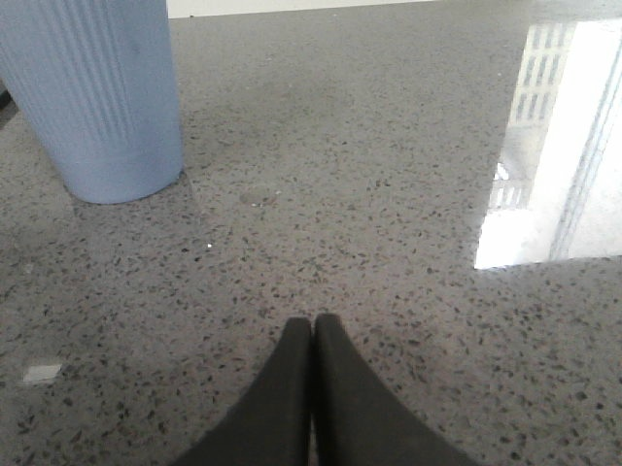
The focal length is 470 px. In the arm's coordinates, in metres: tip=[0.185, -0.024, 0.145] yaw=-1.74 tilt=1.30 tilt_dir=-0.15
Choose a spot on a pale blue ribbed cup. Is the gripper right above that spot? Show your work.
Pale blue ribbed cup: pixel (97, 92)
Going straight down, the gripper lands at: (325, 423)
Offset right in the picture ≈ -0.083 m
Offset up in the picture ≈ 0.110 m
Picture right, in the arm's axes = (cos(yaw), sin(yaw)) = (cos(-1.74), sin(-1.74)) = (-0.168, -0.986)
Picture up, in the arm's axes = (-sin(yaw), cos(yaw)) = (0.986, -0.168)
Move = offset right × picture right + offset up × picture up = -0.083 × (-0.168, -0.986) + 0.110 × (0.986, -0.168) = (0.122, 0.063) m
Target = tip + move = (0.185, -0.024) + (0.122, 0.063) = (0.307, 0.039) m
Distance to move = √(0.122² + 0.063²) = 0.137 m
Lined up (within 0.02 m)? 0.137 ≥ 0.02, so no
